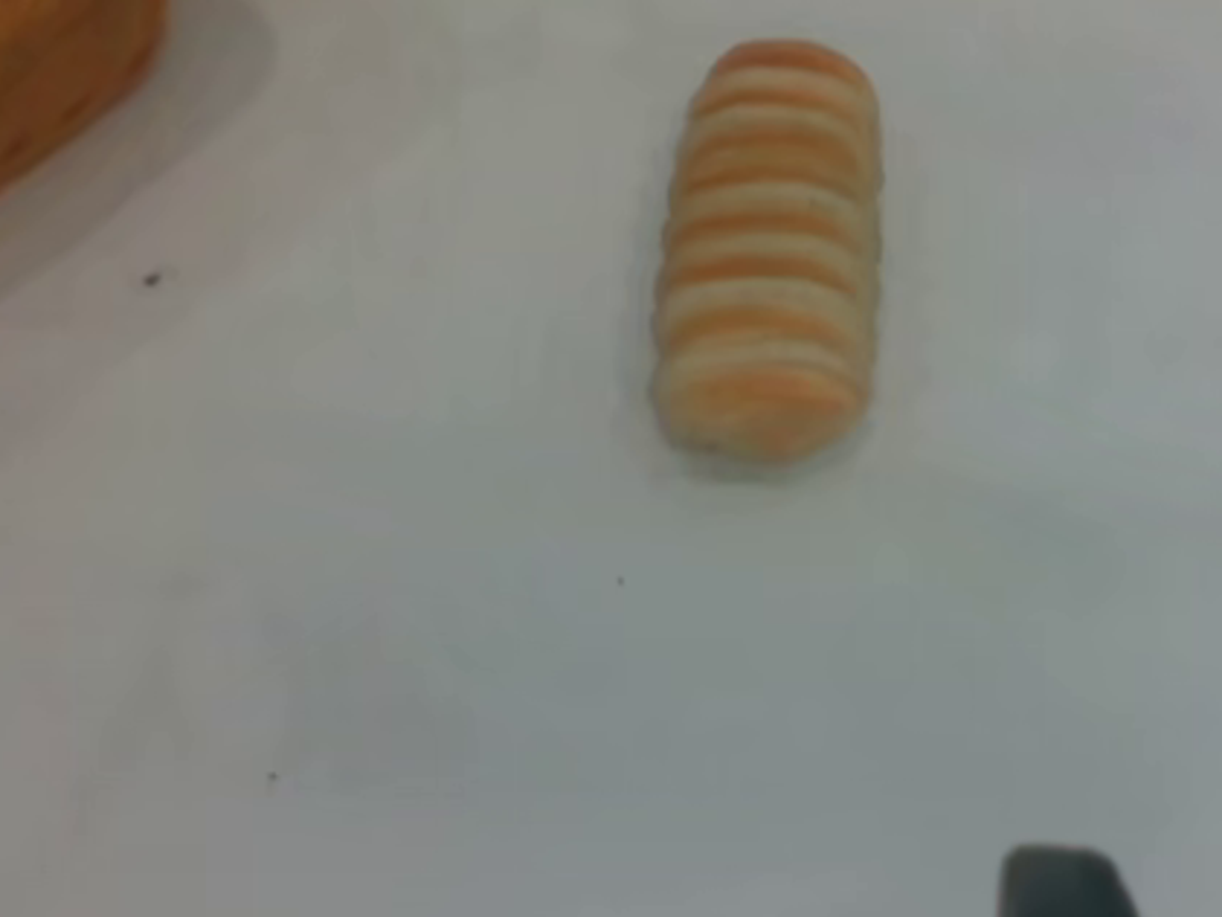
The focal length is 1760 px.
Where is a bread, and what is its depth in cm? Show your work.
Location: (767, 294)
Edges: (664, 244), (879, 258)
Apparent size = sqrt((879 - 664)**2 + (258 - 244)**2) = 215 px
Real size ~ 6.1 cm
Depth = focal length * real size / apparent size = 1760 * 6.1 / 215 = 49.9 cm
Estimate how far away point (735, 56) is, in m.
0.529
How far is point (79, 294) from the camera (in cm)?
53.0
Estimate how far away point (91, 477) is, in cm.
49.7
